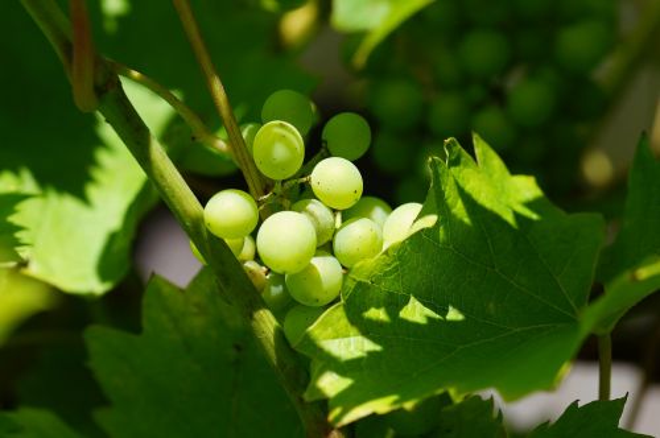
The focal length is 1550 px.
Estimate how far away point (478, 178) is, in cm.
41.8
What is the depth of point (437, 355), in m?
0.40
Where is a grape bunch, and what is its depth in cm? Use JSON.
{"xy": [305, 214], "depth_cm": 39.8}
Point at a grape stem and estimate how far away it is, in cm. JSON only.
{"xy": [176, 106], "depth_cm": 39.9}
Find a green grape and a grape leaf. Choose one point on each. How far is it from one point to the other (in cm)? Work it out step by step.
Green grape: at (287, 242), depth ≈ 37.9 cm
Grape leaf: at (460, 296), depth ≈ 40.9 cm
Difference in the image plane ≈ 4.7 cm
Depth difference = 40.9 − 37.9 = 3.0 cm
Total distance = √(difference in the image plane² + depth difference²) = √(4.7² + 3.0²) = 5.6 cm
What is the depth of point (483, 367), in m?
0.39
